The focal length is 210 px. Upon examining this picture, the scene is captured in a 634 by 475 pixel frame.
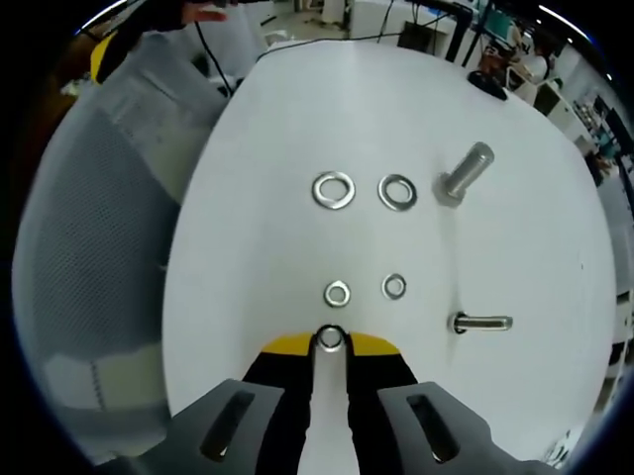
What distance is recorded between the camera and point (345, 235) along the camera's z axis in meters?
0.157

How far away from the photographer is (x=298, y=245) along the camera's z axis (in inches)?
6.09

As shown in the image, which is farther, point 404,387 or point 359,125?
point 359,125

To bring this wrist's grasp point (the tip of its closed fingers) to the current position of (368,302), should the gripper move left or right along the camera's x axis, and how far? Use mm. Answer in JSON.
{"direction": "right", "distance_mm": 27}

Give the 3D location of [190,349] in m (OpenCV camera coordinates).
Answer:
(-0.109, 0.089, 0.130)

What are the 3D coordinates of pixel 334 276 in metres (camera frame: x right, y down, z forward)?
(0.007, 0.025, 0.148)

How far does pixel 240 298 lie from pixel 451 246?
173 mm

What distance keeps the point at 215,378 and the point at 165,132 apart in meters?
0.285

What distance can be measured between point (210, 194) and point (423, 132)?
23.0 centimetres

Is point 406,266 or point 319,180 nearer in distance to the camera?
point 406,266

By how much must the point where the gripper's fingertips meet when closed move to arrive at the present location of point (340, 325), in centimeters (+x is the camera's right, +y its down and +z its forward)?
(0.7, -0.4, 1.2)

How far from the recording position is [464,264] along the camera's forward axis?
148mm

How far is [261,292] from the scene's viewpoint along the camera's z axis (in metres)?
0.145

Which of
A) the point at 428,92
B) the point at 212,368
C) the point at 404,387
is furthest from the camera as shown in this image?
the point at 428,92

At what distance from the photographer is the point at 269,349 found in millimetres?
81

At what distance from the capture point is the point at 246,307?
14.2 cm

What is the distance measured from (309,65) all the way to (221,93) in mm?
141

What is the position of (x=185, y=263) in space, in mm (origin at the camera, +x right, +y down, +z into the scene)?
(-118, 19, 151)

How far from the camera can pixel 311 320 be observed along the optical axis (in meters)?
0.139

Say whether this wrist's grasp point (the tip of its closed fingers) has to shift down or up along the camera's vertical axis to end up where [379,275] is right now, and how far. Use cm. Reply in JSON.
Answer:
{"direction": "up", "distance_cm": 3.7}

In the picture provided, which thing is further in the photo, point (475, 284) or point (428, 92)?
point (428, 92)

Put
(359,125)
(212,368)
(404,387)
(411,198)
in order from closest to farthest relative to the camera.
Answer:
1. (404,387)
2. (212,368)
3. (411,198)
4. (359,125)

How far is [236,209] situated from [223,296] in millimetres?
72

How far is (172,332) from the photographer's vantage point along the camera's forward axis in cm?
13.3

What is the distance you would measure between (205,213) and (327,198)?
10.8 cm

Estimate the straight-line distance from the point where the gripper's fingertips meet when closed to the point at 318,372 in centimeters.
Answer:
3.2

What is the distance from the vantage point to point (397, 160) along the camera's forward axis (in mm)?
177
